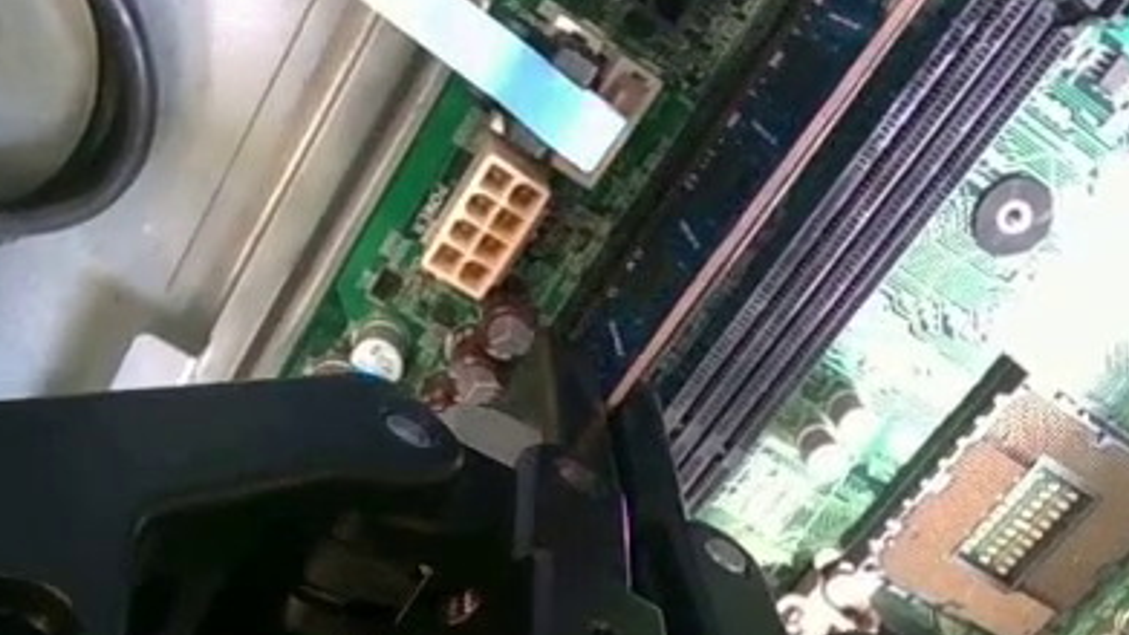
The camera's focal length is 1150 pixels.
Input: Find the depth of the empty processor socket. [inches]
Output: 7.5
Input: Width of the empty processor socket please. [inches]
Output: 1.5
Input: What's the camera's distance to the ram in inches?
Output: 5.1
